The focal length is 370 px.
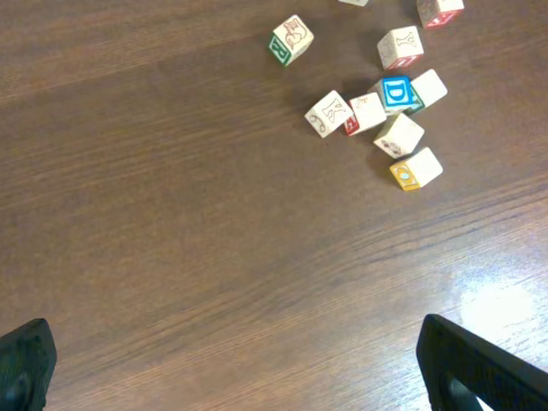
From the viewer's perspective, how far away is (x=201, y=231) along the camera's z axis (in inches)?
13.93

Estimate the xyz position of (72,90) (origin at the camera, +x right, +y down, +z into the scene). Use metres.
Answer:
(-0.195, -0.111, 0.340)

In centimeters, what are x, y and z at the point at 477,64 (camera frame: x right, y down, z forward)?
(23.3, -16.2, 44.8)

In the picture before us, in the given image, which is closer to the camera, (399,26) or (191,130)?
(191,130)

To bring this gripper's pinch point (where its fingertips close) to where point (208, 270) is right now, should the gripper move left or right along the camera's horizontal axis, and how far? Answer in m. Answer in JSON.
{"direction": "left", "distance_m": 0.053}

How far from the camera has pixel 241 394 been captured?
13.64 inches

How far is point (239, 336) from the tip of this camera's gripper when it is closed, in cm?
27.3

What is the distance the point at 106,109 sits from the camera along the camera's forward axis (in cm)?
34.6

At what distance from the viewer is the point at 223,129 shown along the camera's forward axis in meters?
0.370

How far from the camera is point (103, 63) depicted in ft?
1.148

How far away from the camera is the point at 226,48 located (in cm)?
38.0

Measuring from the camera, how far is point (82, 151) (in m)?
0.336

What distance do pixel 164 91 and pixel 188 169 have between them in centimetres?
8.2

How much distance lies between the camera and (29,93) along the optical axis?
0.331 meters

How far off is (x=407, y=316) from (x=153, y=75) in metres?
0.355

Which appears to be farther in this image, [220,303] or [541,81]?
[541,81]

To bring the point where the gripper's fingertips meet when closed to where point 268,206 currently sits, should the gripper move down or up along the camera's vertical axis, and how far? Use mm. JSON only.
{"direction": "up", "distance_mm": 33}

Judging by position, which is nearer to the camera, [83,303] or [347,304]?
[83,303]

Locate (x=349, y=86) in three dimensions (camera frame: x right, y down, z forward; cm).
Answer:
(8.0, -12.8, 40.7)

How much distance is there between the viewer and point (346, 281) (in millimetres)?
382

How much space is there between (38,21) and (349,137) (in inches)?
13.15

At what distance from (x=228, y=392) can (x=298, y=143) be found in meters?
0.252

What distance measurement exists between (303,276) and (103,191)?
0.210 m

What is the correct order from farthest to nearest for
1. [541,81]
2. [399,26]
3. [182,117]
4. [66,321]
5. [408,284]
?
[541,81] > [399,26] > [408,284] > [182,117] > [66,321]

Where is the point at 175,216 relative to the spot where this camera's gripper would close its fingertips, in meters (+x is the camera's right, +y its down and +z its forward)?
(-0.085, -0.024, 0.255)

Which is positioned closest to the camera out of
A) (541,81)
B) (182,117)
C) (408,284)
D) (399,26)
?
(182,117)

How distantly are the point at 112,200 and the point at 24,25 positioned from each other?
193 millimetres
